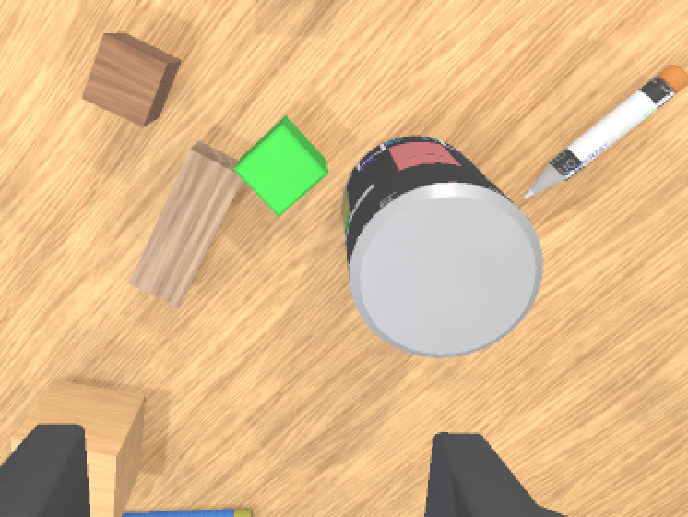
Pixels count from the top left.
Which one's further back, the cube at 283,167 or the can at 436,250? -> cube
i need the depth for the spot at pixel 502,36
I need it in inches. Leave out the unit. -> 12.7
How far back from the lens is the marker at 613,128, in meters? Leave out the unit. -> 0.327
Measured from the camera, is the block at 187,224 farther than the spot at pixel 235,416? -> no
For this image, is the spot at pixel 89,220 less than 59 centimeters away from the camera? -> yes
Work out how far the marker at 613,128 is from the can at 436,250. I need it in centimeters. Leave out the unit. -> 14.2
